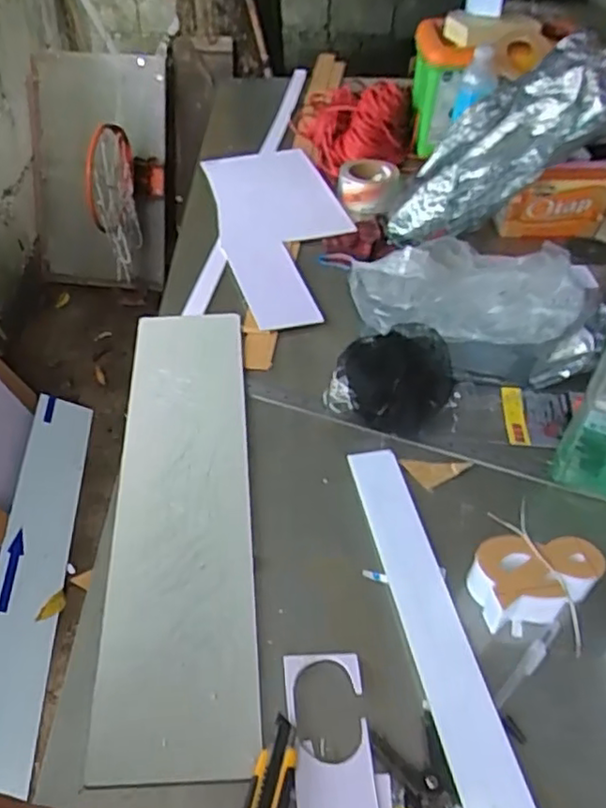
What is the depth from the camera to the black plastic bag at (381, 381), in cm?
78.5
